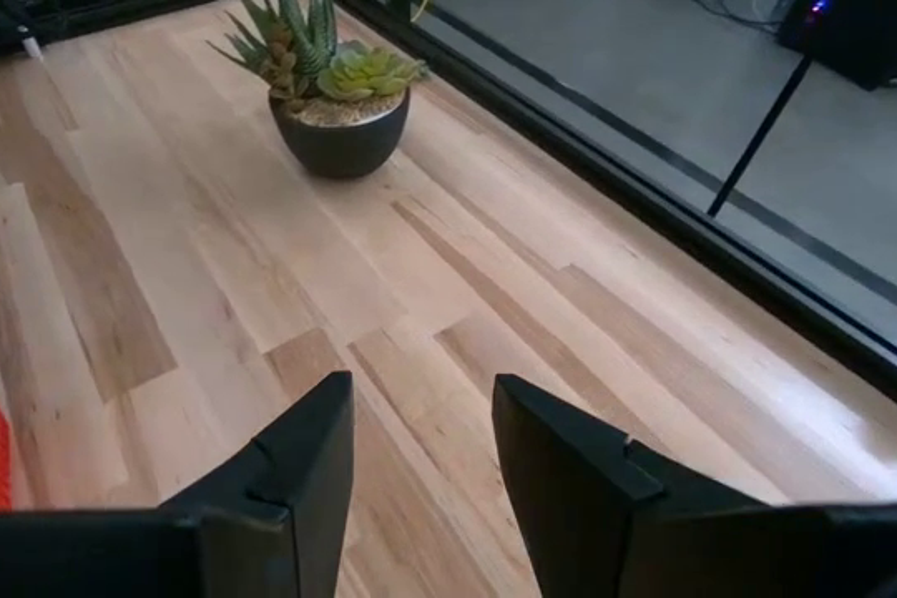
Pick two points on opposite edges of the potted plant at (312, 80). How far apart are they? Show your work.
Physical span ~ 14.1 cm
Opposite edges: (236, 28), (398, 139)
Apparent span = sqrt((398 - 236)**2 + (139 - 28)**2) = 196 px
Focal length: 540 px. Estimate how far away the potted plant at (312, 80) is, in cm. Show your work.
Depth = focal length * physical span / apparent span = 540 * 14.1 / 196 = 38.8 cm
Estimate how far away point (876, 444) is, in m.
0.277
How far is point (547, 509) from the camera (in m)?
0.079
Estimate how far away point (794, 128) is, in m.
1.965
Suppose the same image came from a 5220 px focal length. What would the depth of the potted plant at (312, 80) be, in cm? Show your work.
Depth = focal length * physical span / apparent span = 5220 * 14.1 / 196 = 375.5 cm
